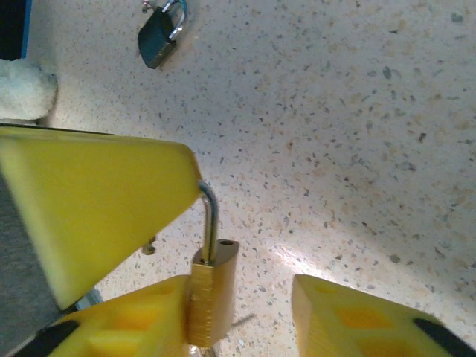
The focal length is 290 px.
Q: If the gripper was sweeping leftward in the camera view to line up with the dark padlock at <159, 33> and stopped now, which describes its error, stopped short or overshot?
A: stopped short
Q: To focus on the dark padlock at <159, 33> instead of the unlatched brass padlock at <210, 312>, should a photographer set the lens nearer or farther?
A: farther
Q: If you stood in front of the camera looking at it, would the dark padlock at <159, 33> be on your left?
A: no
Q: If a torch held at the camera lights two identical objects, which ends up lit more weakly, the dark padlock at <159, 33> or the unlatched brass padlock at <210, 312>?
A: the dark padlock
